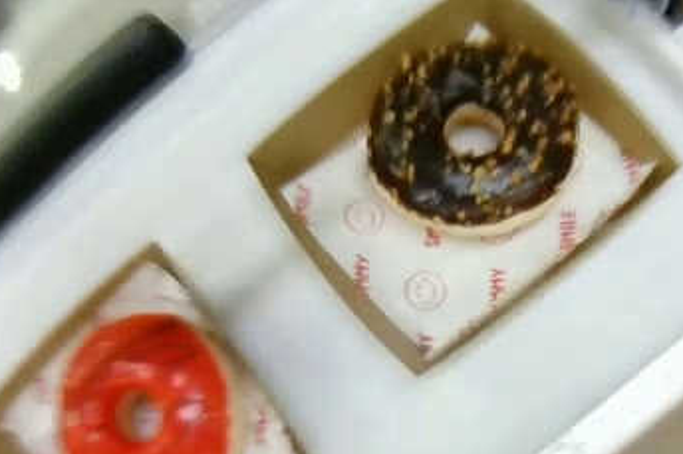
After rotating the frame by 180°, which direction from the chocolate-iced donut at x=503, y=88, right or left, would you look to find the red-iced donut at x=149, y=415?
right
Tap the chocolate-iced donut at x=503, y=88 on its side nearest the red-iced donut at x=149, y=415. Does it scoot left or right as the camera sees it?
right
